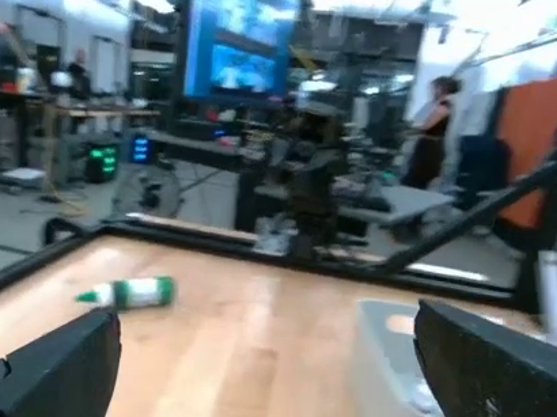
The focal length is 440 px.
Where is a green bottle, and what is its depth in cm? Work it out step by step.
Position in the image: (143, 292)
Edge pixels: (76, 298), (174, 290)
Size in pixels = sqrt((174 - 76)^2 + (298 - 290)^2) = 98 px
Physical size: about 11.9 cm
Distance from the camera = focal length * physical size / size in pixels = 440 * 11.9 / 98 = 53.4 cm
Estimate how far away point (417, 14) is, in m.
4.595
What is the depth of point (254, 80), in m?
1.543
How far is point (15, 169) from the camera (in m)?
4.501
